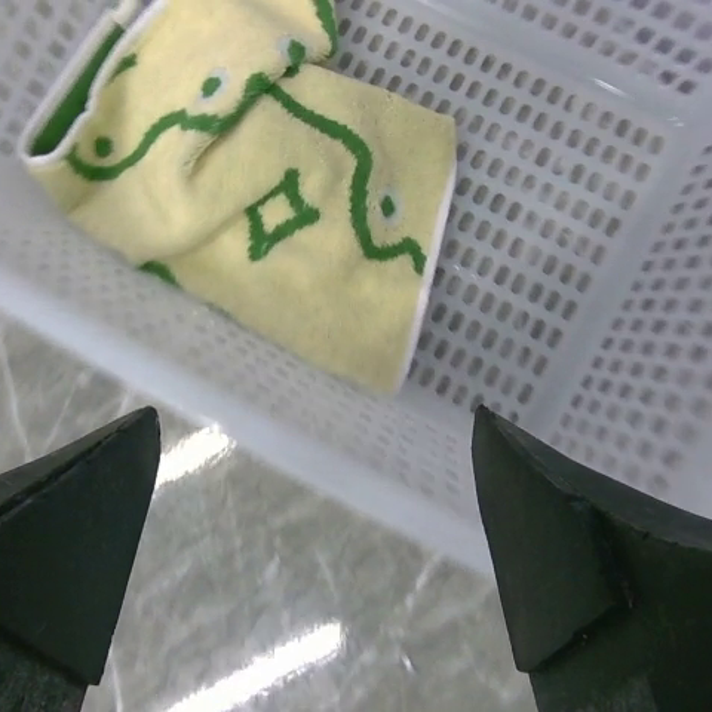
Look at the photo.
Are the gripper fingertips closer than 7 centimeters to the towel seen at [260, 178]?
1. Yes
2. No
2
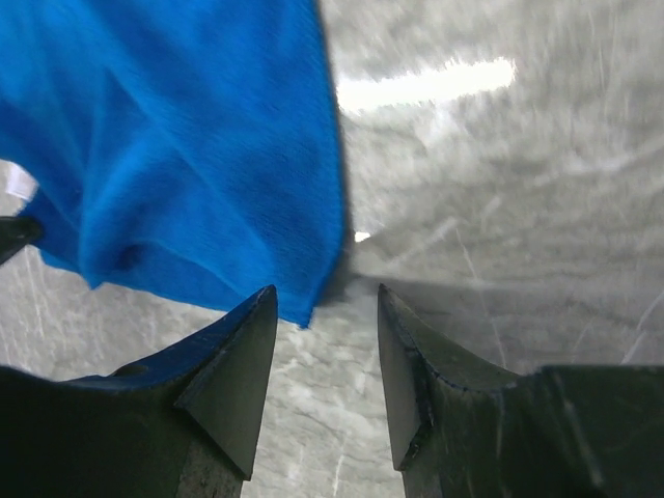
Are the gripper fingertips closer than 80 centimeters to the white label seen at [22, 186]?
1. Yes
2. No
1
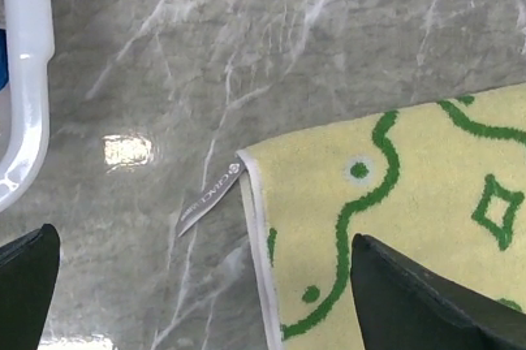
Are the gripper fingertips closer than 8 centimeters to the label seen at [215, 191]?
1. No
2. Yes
1
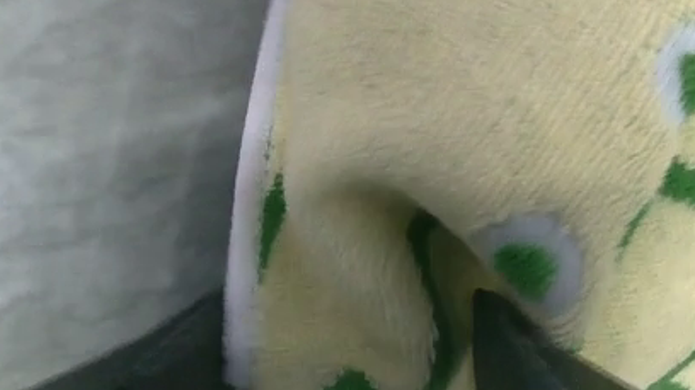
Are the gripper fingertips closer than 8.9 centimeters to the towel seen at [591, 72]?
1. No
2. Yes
2
